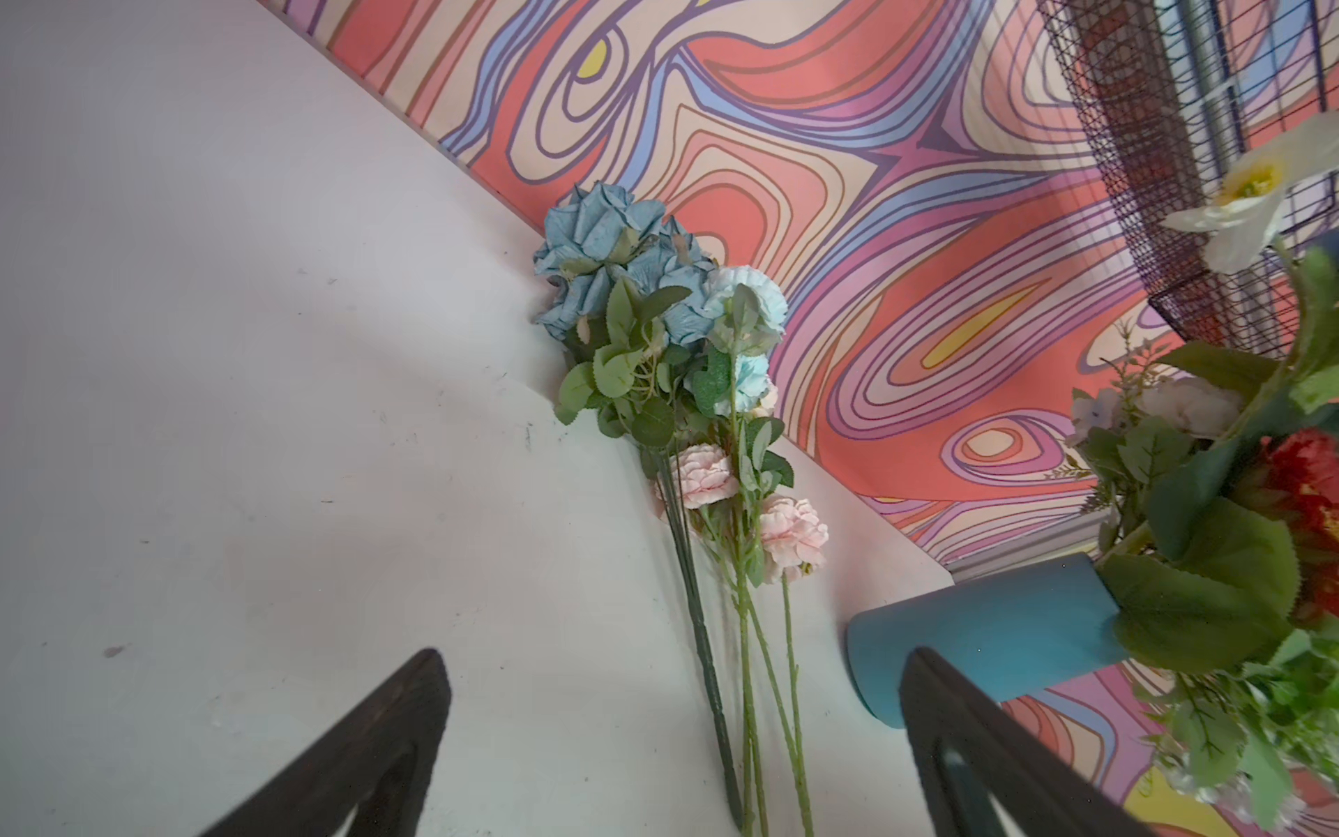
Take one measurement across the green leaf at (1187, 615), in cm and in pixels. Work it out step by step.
Physical size ≈ 6.2 cm
Edges: (1168, 668), (1203, 576)
Size in pixels = √((1203 - 1168)² + (668 - 576)²) = 98 px
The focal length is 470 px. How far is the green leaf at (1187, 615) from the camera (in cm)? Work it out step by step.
Distance = focal length · physical size / size in pixels = 470 · 6.2 / 98 = 29.7 cm
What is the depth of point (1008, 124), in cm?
41.9
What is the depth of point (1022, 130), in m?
0.421
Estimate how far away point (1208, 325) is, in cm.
46.4
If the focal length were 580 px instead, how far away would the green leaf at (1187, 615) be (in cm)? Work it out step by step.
Distance = focal length · physical size / size in pixels = 580 · 6.2 / 98 = 36.7 cm
